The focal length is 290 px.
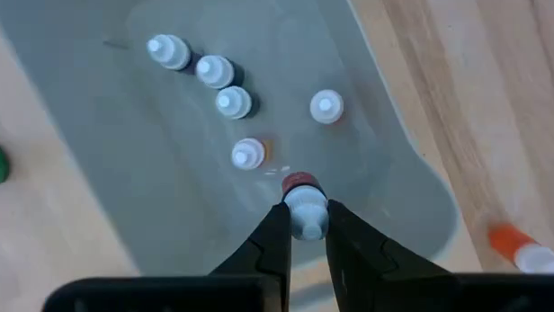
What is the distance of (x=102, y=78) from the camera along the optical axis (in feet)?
0.673

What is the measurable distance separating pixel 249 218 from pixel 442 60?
16.1 centimetres

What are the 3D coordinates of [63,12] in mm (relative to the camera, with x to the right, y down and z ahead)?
(-147, -99, 200)

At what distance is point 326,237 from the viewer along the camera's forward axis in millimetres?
96

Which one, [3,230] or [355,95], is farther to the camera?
[3,230]

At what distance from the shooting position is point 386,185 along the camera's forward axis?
7.53 inches

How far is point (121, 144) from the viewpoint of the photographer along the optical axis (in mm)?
212

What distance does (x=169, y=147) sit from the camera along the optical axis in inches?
8.16

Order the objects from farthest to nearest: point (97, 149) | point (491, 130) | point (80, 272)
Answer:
point (80, 272), point (97, 149), point (491, 130)

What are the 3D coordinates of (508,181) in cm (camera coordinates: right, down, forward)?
(14.7, 1.6, 18.2)

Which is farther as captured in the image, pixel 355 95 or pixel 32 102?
pixel 32 102

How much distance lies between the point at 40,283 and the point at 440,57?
352 mm

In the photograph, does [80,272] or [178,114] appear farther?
[80,272]

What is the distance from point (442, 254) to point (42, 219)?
1.004 ft

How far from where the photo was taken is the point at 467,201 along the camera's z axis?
0.187m

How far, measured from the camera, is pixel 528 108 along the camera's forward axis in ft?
0.568

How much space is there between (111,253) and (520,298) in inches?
10.33

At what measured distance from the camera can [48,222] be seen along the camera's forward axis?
0.233m

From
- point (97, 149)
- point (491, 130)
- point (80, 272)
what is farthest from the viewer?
point (80, 272)

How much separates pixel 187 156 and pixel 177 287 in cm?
18.1

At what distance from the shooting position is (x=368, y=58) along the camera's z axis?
0.588 feet

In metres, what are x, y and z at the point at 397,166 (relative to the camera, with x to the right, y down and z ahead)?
(0.079, 0.007, 0.189)

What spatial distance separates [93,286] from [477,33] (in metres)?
0.213
